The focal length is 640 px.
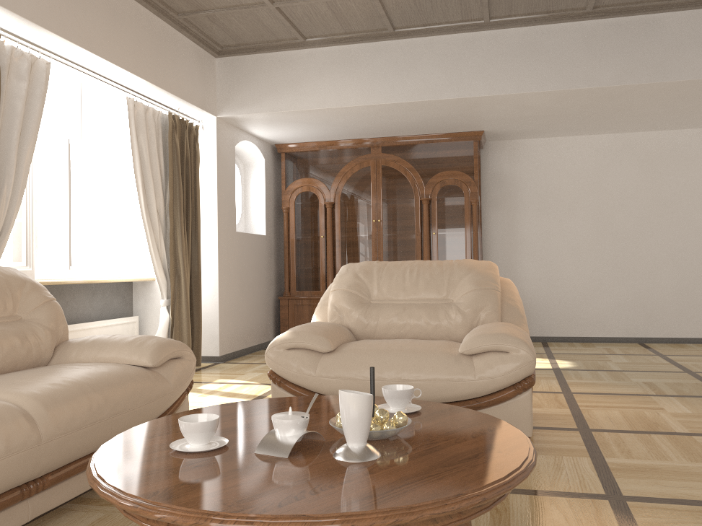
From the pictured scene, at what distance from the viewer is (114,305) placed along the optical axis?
5904mm

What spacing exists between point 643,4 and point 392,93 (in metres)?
2.09

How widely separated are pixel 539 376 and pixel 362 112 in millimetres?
2816

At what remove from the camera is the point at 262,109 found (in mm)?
5883

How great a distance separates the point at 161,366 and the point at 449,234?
180 inches

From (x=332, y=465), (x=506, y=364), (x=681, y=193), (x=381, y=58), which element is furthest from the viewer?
(x=681, y=193)

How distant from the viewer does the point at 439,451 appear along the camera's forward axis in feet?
5.24

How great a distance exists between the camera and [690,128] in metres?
6.80

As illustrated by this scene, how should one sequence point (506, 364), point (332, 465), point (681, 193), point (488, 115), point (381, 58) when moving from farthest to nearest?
point (681, 193) > point (488, 115) > point (381, 58) > point (506, 364) > point (332, 465)

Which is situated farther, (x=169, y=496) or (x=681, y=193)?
(x=681, y=193)

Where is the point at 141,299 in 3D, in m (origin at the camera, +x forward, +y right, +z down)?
(6.17, -2.02, 0.35)

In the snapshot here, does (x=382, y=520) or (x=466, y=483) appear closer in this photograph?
(x=382, y=520)

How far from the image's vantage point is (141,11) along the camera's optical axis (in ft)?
15.7

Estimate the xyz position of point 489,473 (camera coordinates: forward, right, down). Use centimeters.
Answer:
(142, 31, 47)

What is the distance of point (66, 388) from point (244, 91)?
13.9 ft

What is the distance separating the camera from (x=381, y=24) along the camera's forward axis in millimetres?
5360

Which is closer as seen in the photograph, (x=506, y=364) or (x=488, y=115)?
(x=506, y=364)

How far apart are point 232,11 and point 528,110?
110 inches

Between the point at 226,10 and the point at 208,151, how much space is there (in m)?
1.43

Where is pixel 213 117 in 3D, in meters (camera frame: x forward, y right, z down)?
(6.00, -1.29, -1.36)

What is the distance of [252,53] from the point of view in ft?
19.3

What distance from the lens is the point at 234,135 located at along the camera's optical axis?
6372mm

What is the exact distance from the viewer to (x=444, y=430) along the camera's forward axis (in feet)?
5.91
